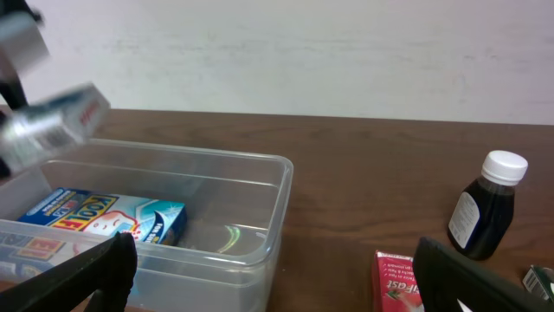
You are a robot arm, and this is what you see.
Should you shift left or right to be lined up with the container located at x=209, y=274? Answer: For alignment with the container located at x=209, y=274, the direction of travel is left.
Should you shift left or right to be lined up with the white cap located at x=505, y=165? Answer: For alignment with the white cap located at x=505, y=165, the direction of travel is right.
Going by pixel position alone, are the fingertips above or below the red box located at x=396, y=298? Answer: The fingertips appear above the red box located at x=396, y=298 in the image.
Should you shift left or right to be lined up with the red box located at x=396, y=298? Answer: For alignment with the red box located at x=396, y=298, the direction of travel is right.
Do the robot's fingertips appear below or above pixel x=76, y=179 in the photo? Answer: The robot's fingertips appear below pixel x=76, y=179 in the photo.
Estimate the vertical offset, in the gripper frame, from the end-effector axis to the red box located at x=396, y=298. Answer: The up/down offset of the red box located at x=396, y=298 from the tool axis, in the gripper's frame, is 0.124 m down.
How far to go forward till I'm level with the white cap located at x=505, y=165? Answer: Counting only the direction the gripper points, the white cap located at x=505, y=165 is ahead of the jaw tips by 0.148 m.
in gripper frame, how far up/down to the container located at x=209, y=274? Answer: The TCP, moving up or down in the gripper's frame to center on the container located at x=209, y=274, needs to go 0.082 m down.
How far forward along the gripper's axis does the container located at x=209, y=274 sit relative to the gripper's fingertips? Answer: The forward distance from the fingertips along the approach axis to the container located at x=209, y=274 is 0.068 m.
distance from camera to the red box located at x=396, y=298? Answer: Seen from the camera, the red box located at x=396, y=298 lies at a depth of 0.221 m.
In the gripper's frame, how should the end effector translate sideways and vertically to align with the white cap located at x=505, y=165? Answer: The sideways and vertical offset from the gripper's axis to the white cap located at x=505, y=165 is 0.202 m to the right and 0.038 m down.
